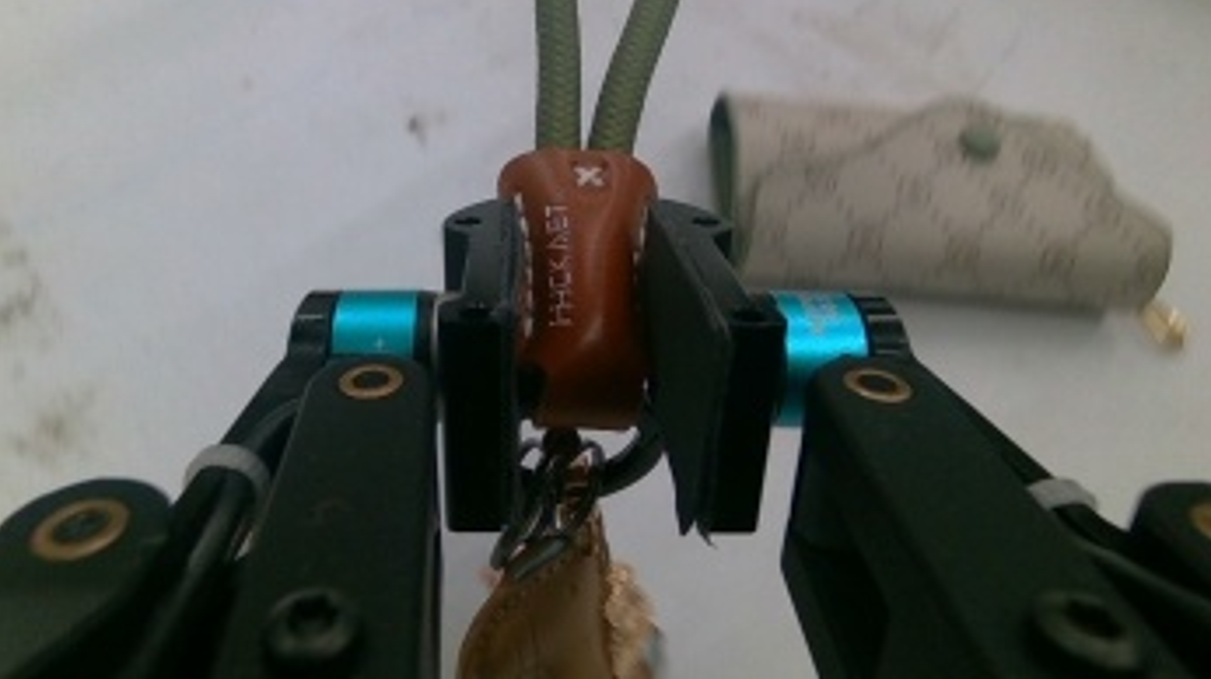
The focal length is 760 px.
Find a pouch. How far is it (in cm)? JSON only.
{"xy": [936, 197], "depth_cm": 18.9}
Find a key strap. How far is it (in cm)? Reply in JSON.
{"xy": [579, 288], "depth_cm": 10.3}
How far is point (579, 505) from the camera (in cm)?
10.2
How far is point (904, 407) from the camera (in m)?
0.071
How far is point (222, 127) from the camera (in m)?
0.231
